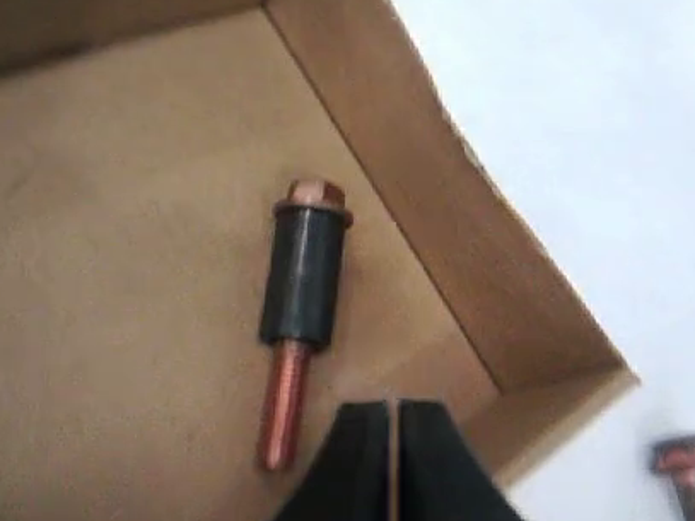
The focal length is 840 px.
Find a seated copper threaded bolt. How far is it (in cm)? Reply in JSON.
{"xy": [311, 216], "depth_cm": 21.9}
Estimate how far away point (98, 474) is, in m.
0.191
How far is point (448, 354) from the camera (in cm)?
23.9
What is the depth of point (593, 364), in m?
0.203
